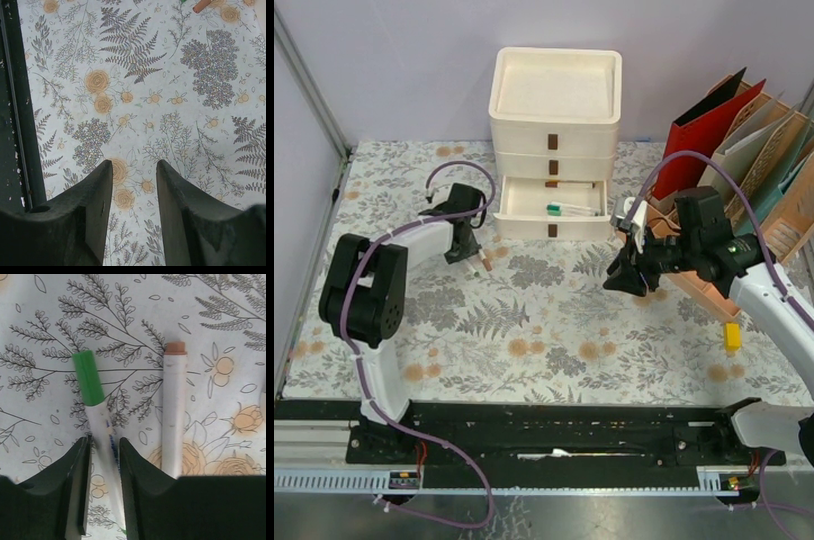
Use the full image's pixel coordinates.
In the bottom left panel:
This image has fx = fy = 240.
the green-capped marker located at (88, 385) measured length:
3.0 centimeters
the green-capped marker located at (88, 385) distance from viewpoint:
12.9 centimeters
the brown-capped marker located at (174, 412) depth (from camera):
14.3 centimeters
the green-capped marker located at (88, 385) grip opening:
1.1 centimeters
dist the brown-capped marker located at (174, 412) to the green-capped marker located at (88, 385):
5.4 centimeters
